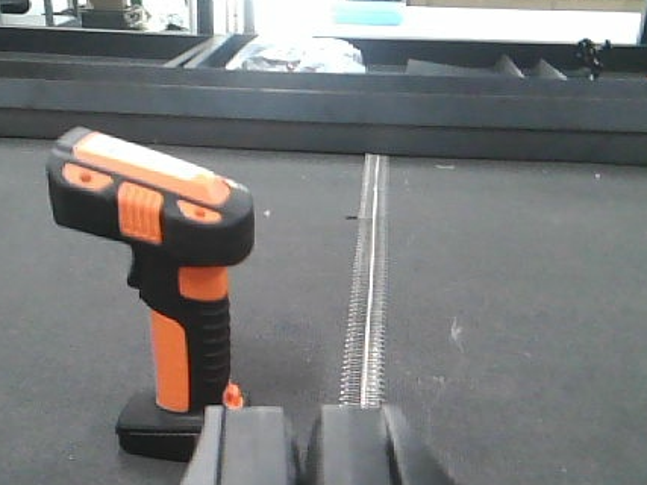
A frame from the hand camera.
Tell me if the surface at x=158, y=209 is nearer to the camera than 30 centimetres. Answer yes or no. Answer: no
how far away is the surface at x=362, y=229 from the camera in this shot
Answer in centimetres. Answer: 76 centimetres
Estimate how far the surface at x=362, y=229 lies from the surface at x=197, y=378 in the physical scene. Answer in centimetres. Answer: 36 centimetres
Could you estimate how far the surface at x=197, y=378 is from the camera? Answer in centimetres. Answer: 43 centimetres
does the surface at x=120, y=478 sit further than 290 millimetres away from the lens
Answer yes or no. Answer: yes
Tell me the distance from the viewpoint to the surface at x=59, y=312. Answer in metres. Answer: 0.59 metres
